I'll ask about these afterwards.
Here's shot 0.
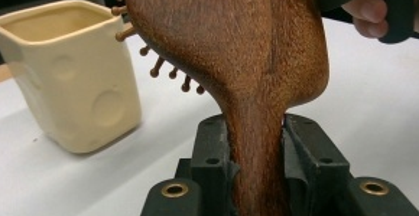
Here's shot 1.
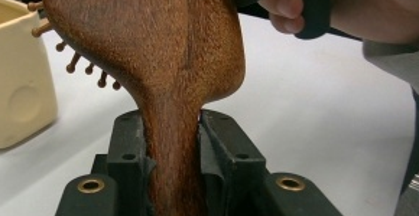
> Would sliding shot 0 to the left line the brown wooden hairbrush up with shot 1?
yes
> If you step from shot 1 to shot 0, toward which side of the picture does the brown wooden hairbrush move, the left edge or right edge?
right edge
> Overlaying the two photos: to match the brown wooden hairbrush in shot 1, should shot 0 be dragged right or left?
left
